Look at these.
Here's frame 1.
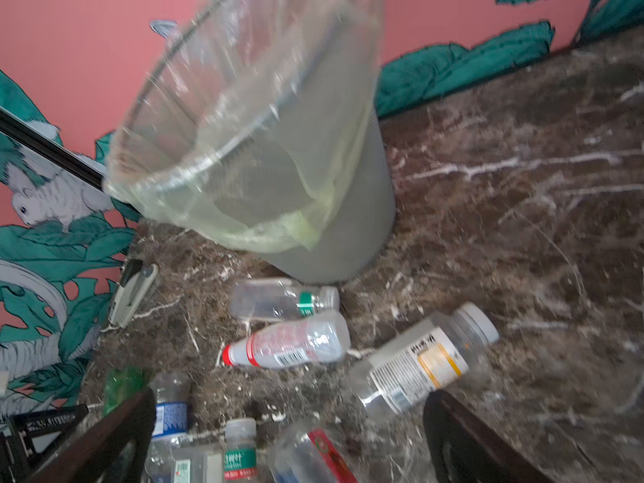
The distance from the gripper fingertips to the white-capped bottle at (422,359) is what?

22.3 centimetres.

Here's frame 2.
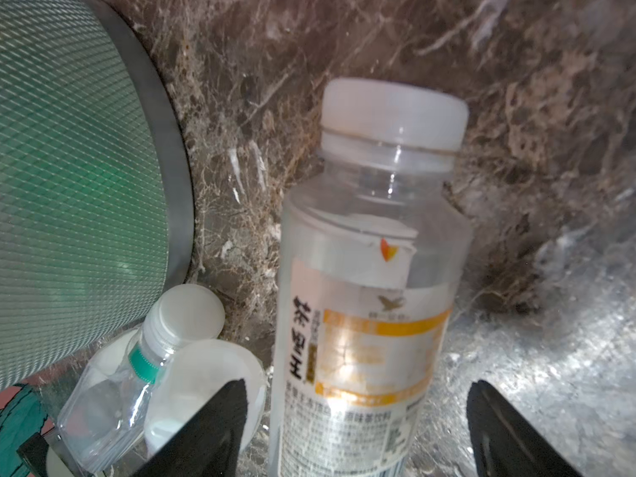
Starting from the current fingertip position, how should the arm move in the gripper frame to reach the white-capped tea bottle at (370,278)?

0.4 centimetres right, then 4.9 centimetres up, then 0.7 centimetres back.

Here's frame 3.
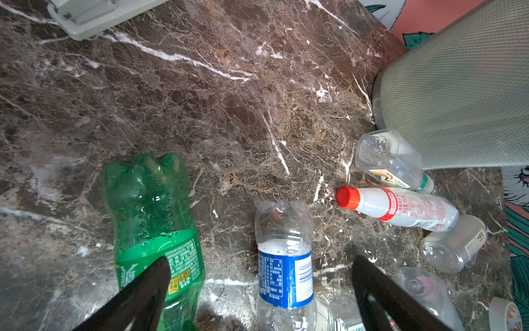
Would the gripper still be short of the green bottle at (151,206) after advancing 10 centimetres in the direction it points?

No.

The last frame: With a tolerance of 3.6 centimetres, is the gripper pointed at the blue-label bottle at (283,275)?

No.

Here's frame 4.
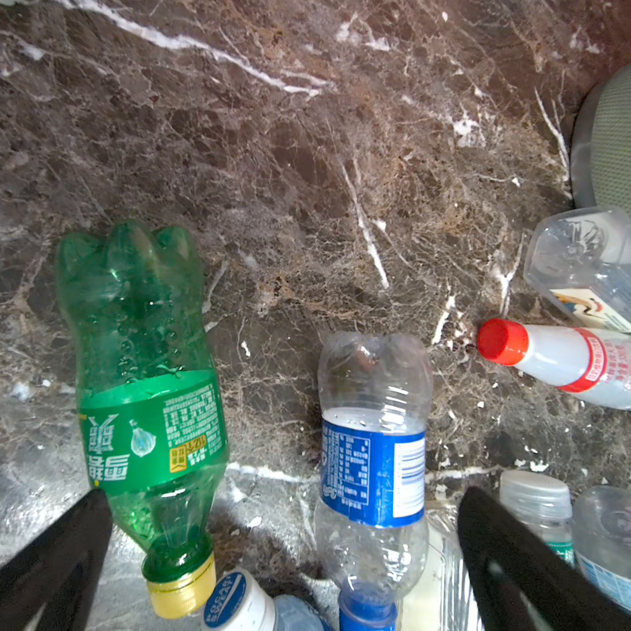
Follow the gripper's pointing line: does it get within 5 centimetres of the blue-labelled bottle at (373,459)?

No.

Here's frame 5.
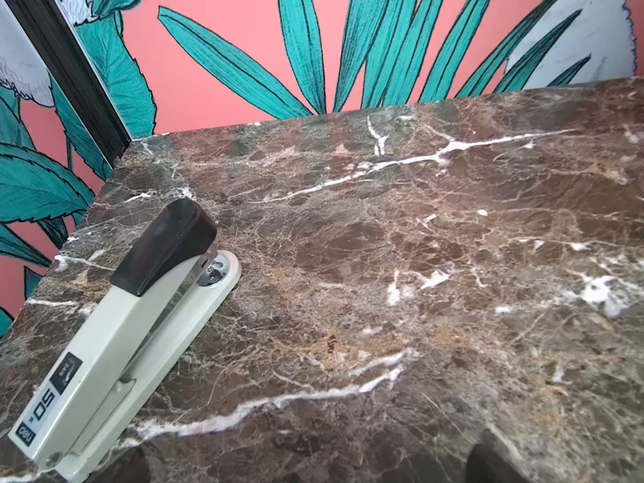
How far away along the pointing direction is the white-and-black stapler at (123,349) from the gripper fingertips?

7.8 centimetres.

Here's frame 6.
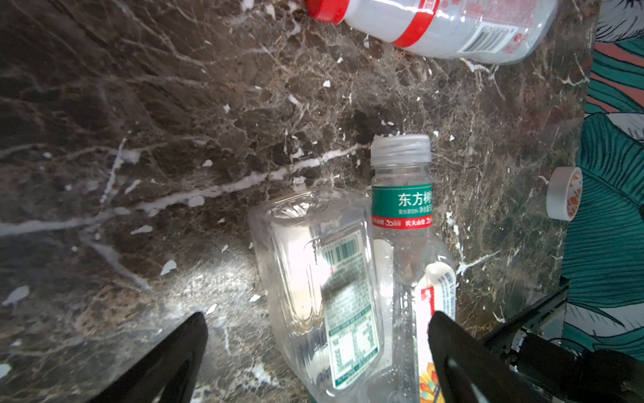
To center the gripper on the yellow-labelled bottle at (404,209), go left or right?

Right.

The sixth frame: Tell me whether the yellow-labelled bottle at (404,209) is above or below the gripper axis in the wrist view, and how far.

1.3 centimetres up.

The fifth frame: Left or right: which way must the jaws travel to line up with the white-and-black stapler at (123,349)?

Left.

